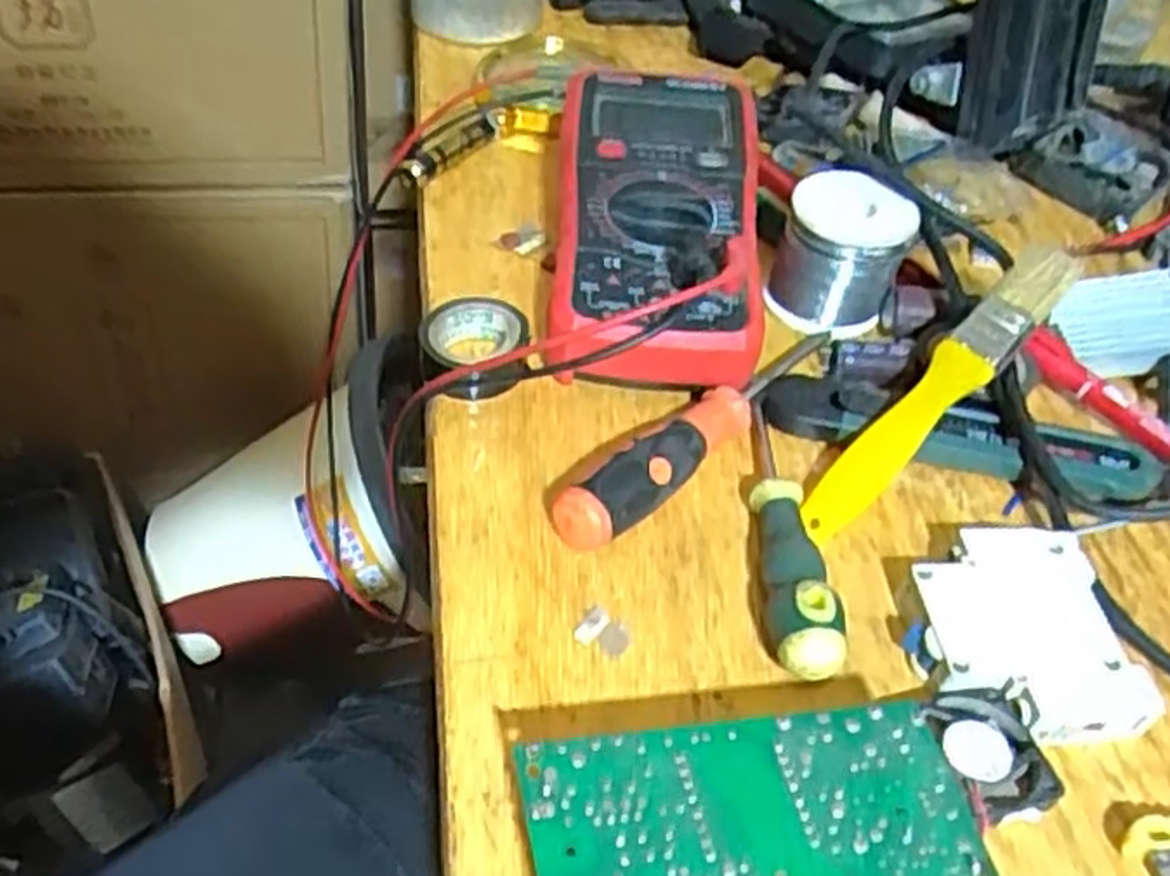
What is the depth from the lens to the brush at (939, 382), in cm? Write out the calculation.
Edges: (1065, 254), (806, 530)
Actual size across the view ≈ 14.9 cm
Size in the image = sqrt((1065 - 806)^2 + (530 - 254)^2) = 378 px
Focal length ≈ 1040 px
Distance = focal length * actual size / size in the image = 1040 * 14.9 / 378 = 41.0 cm
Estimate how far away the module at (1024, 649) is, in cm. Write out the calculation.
Edges: (942, 686), (1158, 686)
Actual size across the view ≈ 7.4 cm
Size in the image = 1158 - 942 = 216 px
Distance = focal length * actual size / size in the image = 1040 * 7.4 / 216 = 35.6 cm
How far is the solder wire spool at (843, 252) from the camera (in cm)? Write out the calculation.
Edges: (857, 170), (811, 334)
Actual size across the view ≈ 7.7 cm
Size in the image = sqrt((857 - 811)^2 + (334 - 170)^2) = 170 px
Distance = focal length * actual size / size in the image = 1040 * 7.7 / 170 = 47.1 cm
